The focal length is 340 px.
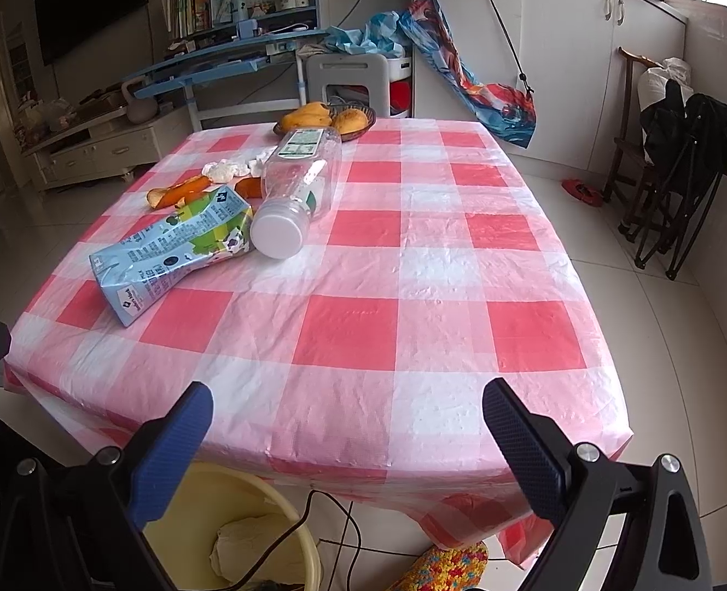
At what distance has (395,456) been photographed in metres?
0.140

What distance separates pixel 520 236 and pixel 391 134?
0.260 m

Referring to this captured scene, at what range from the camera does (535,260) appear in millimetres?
230

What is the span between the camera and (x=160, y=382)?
0.547 feet

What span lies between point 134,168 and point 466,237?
1.941m

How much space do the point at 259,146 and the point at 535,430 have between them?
456 mm

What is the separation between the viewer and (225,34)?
1.120 m

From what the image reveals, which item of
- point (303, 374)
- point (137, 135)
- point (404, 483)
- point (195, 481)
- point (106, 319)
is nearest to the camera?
point (404, 483)

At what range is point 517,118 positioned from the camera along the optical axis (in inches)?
40.68

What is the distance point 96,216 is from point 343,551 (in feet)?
5.494

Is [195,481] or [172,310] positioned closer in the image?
[172,310]

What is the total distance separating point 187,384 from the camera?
16.7 cm

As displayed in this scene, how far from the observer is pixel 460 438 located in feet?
0.472

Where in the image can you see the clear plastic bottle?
(301, 181)

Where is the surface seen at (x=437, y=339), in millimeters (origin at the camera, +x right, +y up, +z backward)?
(42, -25, -186)

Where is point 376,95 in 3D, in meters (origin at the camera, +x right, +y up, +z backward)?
(0.054, 0.725, -1.069)

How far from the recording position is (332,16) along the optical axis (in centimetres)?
107.9

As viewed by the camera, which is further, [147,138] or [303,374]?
[147,138]
